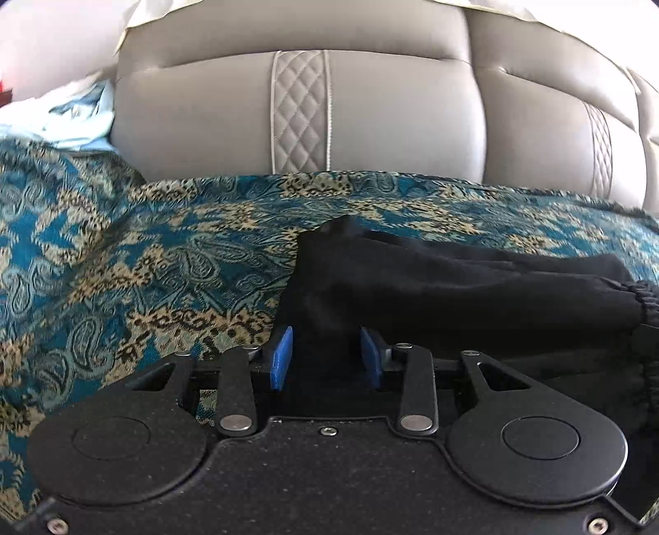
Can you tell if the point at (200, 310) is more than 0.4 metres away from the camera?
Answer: no
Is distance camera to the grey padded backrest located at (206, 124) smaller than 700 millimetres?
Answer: yes
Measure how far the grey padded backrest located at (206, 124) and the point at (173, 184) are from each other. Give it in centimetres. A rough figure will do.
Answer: Just about 11 centimetres.
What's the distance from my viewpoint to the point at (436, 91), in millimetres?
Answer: Approximately 432 millimetres.
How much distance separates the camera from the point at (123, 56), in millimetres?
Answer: 400 millimetres, roughly.
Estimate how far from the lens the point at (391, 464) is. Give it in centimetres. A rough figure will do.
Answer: It's roughly 5 centimetres from the lens.
